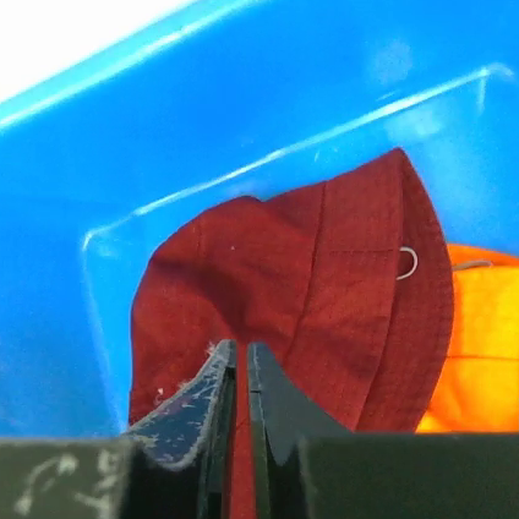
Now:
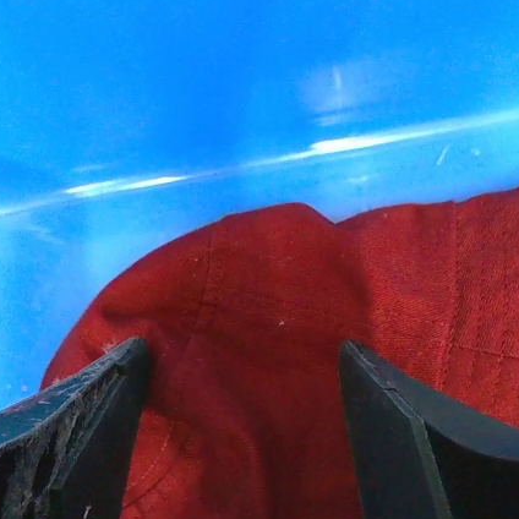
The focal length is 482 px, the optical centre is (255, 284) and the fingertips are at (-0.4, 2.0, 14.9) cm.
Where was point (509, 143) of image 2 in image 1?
[354, 141]
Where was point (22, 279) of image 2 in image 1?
[119, 263]
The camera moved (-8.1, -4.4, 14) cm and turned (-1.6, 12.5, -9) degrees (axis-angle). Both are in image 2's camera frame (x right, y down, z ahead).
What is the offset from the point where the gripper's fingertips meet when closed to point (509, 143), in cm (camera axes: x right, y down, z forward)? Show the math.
In image 1: (354, 141)
Lens distortion: small
With the camera's turn undone = (354, 141) rotated by (1.6, -12.5, 9) degrees = (270, 139)
Shift in x = 270 - 509 = -239 px
Pixels from centre = 270 - 255 = 15 px
Depth = (focal length * move right - pixels from centre * move ahead) / shift = (482 * (-8.1) - 15 * 14) / (-239) = (-3904.2 - 210) / (-239) = -4114.2 / (-239) = 17.2 cm
Right of the camera ~ 9.2 cm
Down from the camera ~ -5.1 cm
From the fingertips = (right, down, depth) - fingertips = (9.2, -5.1, 17.2) - (-0.4, 2.0, 14.9) = (9.6, -7.1, 2.3) cm
Between the fingers? no
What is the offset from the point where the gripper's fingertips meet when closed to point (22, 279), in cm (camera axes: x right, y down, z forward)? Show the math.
In image 1: (119, 263)
Lens distortion: small
With the camera's turn undone = (119, 263) rotated by (1.6, -12.5, 9) degrees = (3, 215)
Shift in y = 215 - 279 = -64 px
Pixels from centre = 215 - 284 = -69 px
Depth = (focal length * move down - pixels from centre * move ahead) / shift = (482 * (-4.4) - (-69) * 14) / (-64) = (-2120.8 - (-966)) / (-64) = -1154.8 / (-64) = 18.0 cm
Right of the camera = (x - centre x) * depth / focal length = (22 - 255) * 18.0 / 482 = -8.7 cm
Down from the camera = (y - centre y) * depth / focal length = (279 - 284) * 18.0 / 482 = -0.2 cm
From the fingertips = (right, down, depth) - fingertips = (-8.7, -0.2, 18.0) - (-0.4, 2.0, 14.9) = (-8.3, -2.2, 3.1) cm
Between the fingers? no
